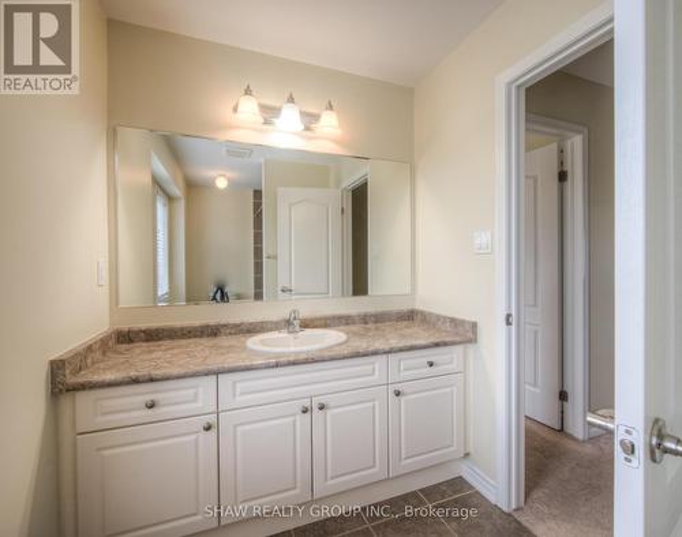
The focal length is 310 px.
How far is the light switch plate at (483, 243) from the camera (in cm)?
161.5
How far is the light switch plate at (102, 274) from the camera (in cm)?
146.3
